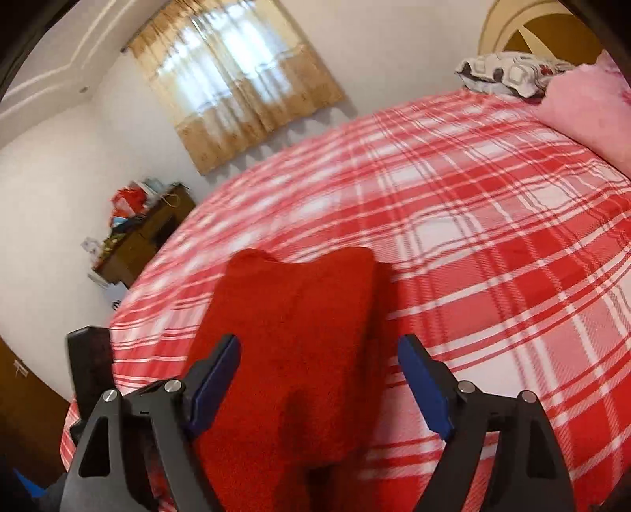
Question: Please report the distance between the lens and the surface at (255, 332).
Answer: 7.9 in

Question: Distance of the surface at (252, 326) from the lens?
Answer: 8.2 in

Question: For this image, determine the depth of the surface at (200, 191).
Answer: 90.6 in

Question: camera-to-surface at (189, 171) minus camera-to-surface at (308, 101)?
Answer: 21.2 in

Question: Straight-line distance, the surface at (200, 191) to the surface at (333, 246)?
Answer: 99.4 in

